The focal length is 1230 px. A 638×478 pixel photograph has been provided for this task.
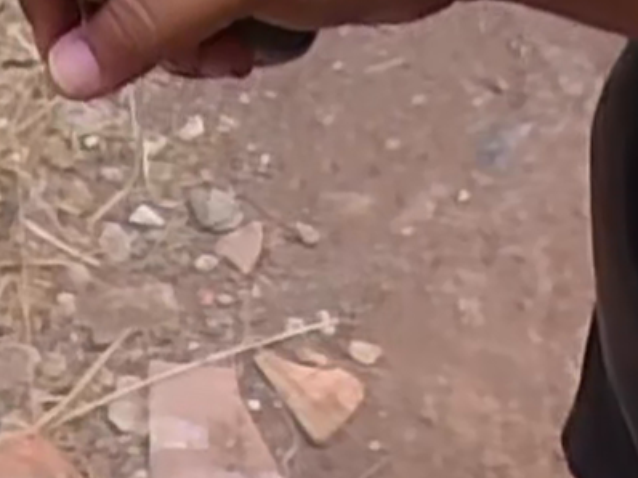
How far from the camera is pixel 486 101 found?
3.429 ft

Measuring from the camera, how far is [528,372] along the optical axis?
875 millimetres

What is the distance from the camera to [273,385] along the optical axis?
861mm

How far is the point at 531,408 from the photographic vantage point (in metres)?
0.857

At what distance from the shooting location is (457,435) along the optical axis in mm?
850

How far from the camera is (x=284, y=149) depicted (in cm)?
102.0

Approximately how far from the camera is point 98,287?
3.001 feet

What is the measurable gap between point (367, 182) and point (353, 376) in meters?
0.193

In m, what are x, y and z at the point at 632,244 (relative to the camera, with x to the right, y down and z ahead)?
(0.111, 0.002, 0.449)

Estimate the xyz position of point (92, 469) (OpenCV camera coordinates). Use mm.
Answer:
(-152, 154, 817)

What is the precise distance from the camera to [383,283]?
0.922 m

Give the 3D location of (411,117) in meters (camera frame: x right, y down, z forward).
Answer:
(0.077, -0.102, 1.032)

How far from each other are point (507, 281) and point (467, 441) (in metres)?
0.138

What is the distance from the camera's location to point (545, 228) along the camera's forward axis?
0.953 m

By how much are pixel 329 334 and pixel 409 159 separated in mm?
194

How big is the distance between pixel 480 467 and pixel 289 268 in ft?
0.698
